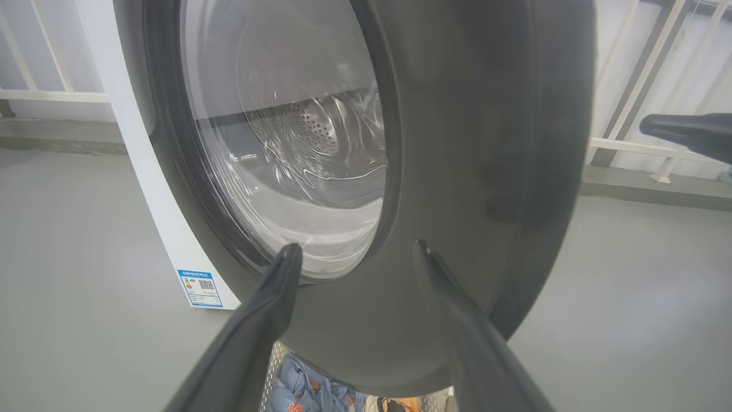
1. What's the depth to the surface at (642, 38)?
The camera is 103.1 cm from the surface at (642, 38).
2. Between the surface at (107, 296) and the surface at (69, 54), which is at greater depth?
The more distant is the surface at (69, 54).
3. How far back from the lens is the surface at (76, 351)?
About 49.7 cm from the camera.
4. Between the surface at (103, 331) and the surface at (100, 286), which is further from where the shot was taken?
That's the surface at (100, 286).
